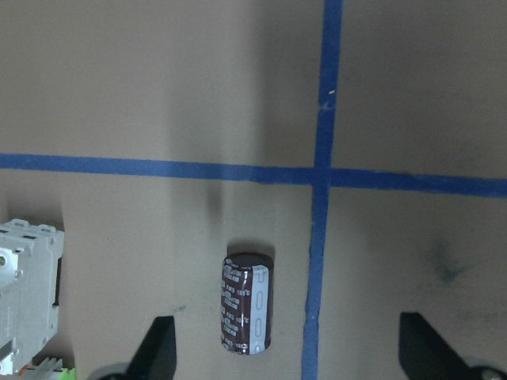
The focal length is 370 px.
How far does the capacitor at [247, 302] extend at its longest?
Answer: 0.057 meters
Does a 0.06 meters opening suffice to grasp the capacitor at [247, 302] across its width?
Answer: yes
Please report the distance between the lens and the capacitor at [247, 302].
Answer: 0.198 meters
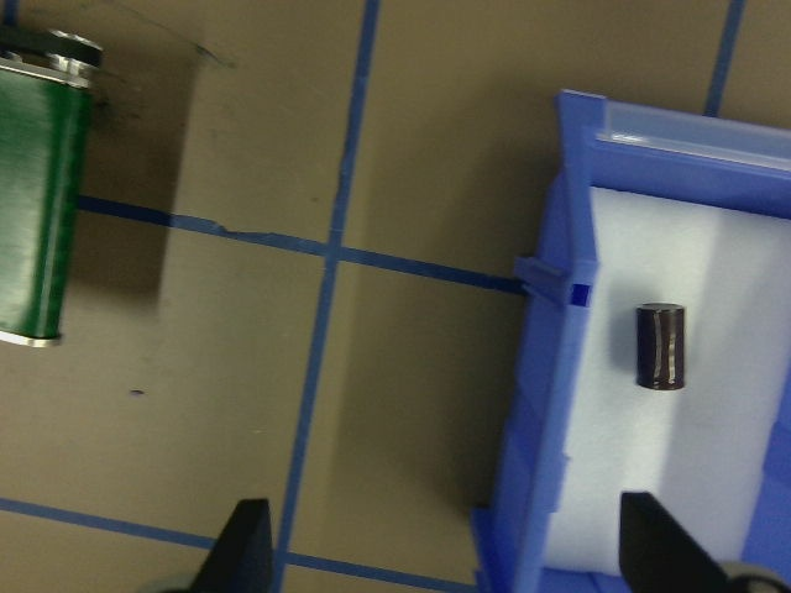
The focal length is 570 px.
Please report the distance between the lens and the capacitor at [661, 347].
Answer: 0.379 meters
